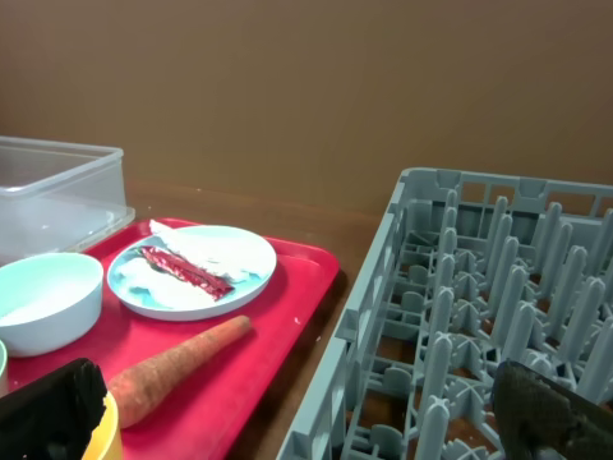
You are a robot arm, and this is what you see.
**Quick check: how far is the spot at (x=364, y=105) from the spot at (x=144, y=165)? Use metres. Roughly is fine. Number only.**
0.43

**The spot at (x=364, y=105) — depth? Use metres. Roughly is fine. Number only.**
0.58

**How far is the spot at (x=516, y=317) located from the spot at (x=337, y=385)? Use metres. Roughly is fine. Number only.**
0.17

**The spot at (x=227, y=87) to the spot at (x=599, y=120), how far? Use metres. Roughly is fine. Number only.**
0.50

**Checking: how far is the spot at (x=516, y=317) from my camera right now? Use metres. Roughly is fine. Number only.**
0.32

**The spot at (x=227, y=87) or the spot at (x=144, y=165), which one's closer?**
spot at (x=227, y=87)

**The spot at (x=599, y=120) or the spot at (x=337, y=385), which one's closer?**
spot at (x=337, y=385)

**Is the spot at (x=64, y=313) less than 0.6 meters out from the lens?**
Yep

